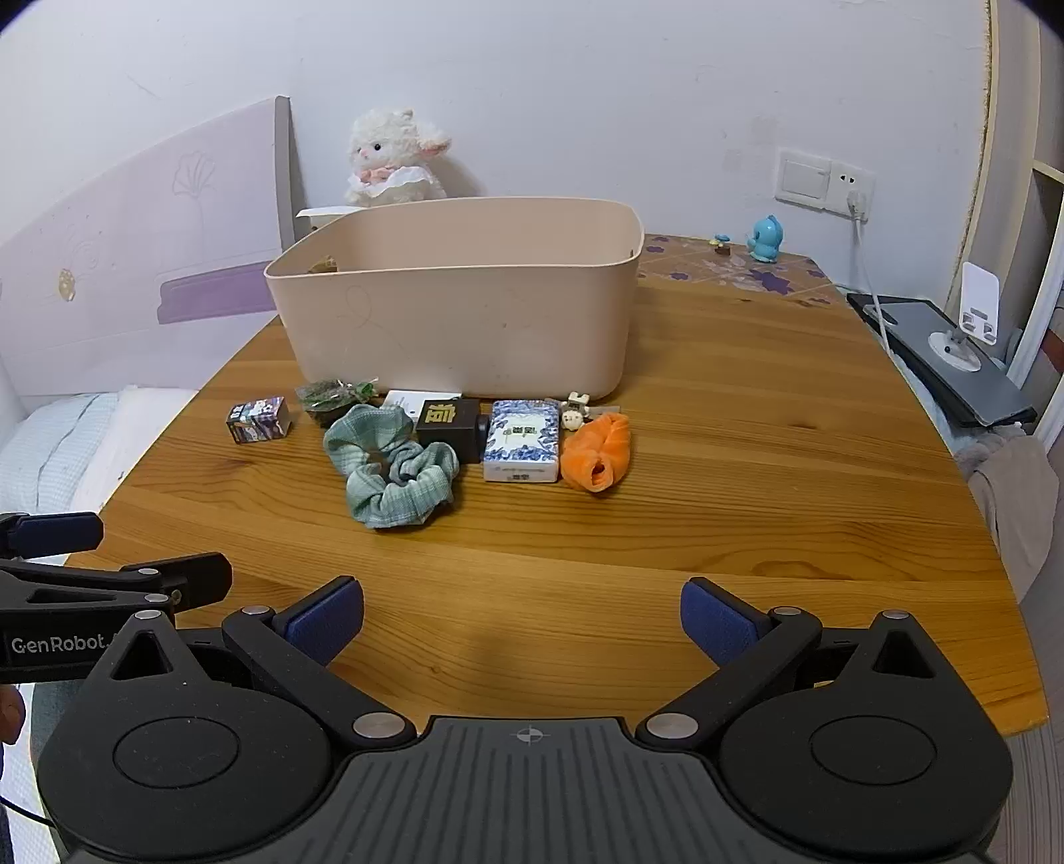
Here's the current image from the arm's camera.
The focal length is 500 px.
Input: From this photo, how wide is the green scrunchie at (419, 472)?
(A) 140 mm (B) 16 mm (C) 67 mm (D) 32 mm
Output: C
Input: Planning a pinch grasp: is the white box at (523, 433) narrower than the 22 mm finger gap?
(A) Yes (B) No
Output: B
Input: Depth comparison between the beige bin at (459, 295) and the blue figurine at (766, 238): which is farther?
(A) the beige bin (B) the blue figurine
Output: B
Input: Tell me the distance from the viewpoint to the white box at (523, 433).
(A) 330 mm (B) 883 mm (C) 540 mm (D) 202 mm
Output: A
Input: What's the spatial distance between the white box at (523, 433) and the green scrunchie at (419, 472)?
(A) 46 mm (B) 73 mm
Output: B
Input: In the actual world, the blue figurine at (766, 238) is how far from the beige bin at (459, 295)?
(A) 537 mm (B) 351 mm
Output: A
